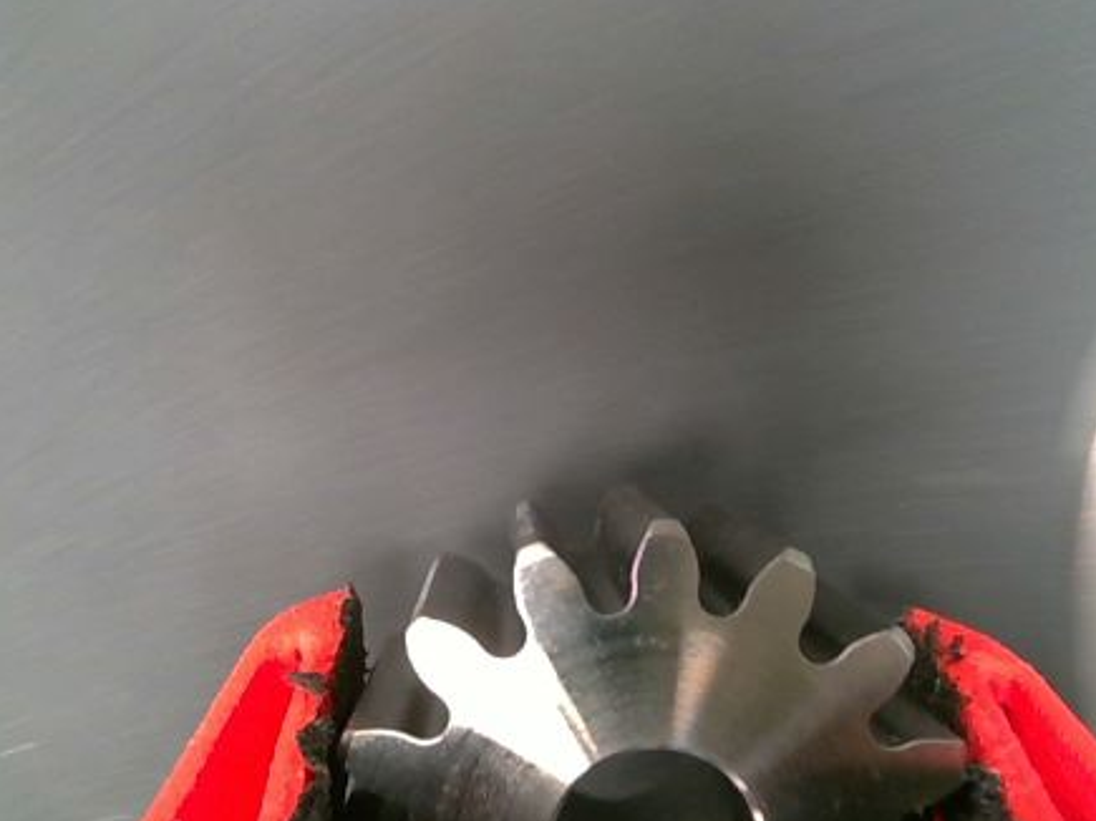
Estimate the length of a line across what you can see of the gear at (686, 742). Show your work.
Real size: about 4.7 cm
Edges: (346, 742), (961, 742)
Apparent size = 961 - 346 = 615 px
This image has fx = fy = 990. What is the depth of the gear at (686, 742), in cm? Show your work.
Distance from the camera = focal length * real size / apparent size = 990 * 4.7 / 615 = 7.6 cm
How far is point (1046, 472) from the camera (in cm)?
11.3
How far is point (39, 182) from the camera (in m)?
0.110
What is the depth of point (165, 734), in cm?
12.3
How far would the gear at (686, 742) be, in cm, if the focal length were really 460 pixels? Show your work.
Distance from the camera = focal length * real size / apparent size = 460 * 4.7 / 615 = 3.5 cm
